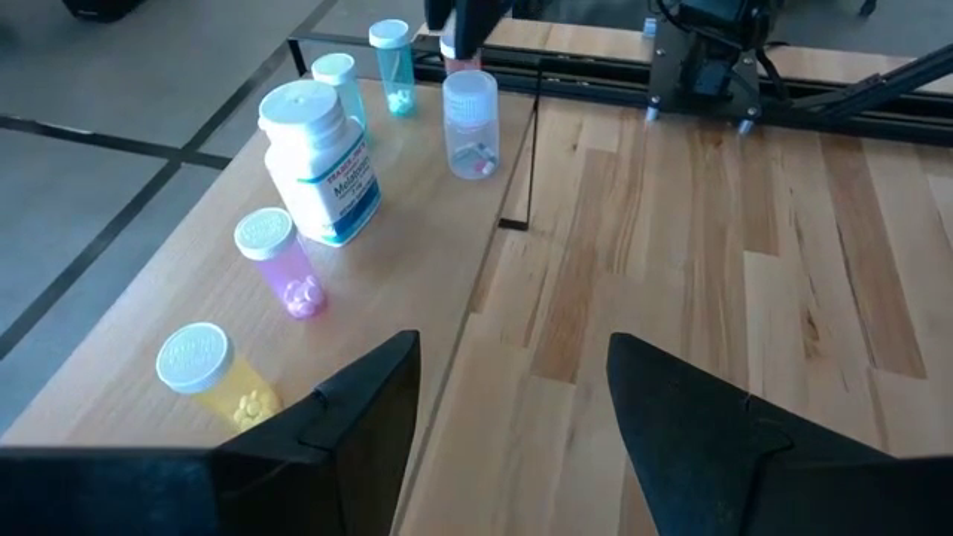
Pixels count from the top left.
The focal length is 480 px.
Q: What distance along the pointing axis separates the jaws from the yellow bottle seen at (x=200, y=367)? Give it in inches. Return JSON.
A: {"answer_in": 2.3}
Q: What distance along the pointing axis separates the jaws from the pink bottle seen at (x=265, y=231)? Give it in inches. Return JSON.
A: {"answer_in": 4.4}
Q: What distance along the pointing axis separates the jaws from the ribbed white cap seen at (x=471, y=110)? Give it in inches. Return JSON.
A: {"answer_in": 7.7}
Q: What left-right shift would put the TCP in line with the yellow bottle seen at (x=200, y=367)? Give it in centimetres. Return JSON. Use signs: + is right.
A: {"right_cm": -11.4}
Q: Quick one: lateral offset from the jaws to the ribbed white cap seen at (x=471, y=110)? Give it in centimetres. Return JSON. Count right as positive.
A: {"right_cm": -1.6}
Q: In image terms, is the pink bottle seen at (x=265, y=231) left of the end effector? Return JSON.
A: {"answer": true}
